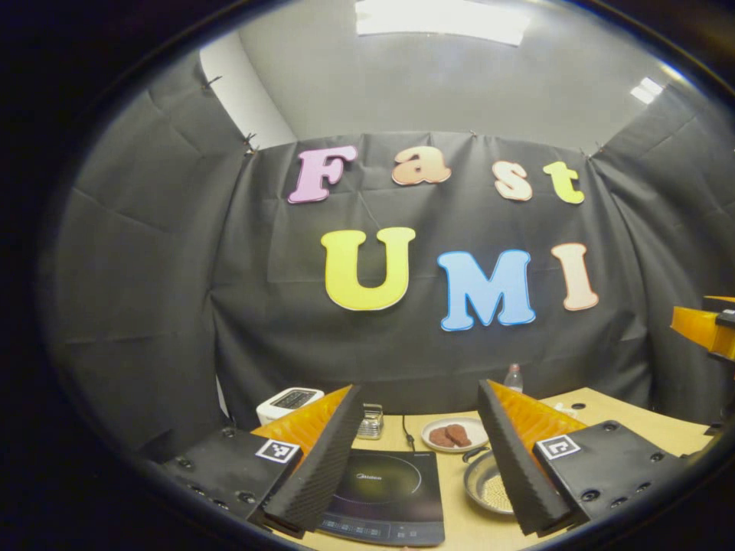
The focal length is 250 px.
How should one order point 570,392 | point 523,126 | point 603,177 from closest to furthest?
point 570,392, point 603,177, point 523,126

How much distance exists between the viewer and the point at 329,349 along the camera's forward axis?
2.784ft

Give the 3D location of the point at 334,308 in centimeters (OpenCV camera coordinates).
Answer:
(-12.2, 13.7, 88.4)

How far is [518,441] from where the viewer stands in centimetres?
5.8

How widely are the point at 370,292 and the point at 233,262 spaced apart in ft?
2.052

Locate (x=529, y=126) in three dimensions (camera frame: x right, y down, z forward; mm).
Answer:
(1580, -1828, 1678)

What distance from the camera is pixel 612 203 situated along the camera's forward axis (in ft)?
2.422

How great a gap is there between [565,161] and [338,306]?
4.938ft

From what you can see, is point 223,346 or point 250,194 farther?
point 250,194

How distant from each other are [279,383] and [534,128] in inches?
124.15

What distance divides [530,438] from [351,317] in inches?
32.58

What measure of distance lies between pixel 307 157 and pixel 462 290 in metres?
1.038

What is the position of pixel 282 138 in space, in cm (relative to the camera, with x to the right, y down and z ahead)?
(-95.7, -159.0, 206.1)

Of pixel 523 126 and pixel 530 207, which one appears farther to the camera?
pixel 523 126

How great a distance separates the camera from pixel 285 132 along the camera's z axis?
6.934 feet

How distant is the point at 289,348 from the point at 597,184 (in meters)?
1.774

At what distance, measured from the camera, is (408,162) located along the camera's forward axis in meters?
1.021

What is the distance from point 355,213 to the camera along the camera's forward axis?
3.207 feet

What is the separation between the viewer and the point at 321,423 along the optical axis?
0.325 ft

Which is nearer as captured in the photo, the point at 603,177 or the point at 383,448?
the point at 383,448

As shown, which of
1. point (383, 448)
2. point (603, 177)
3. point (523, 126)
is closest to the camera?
point (383, 448)

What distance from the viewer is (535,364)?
70.1cm

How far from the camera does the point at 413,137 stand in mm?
1094
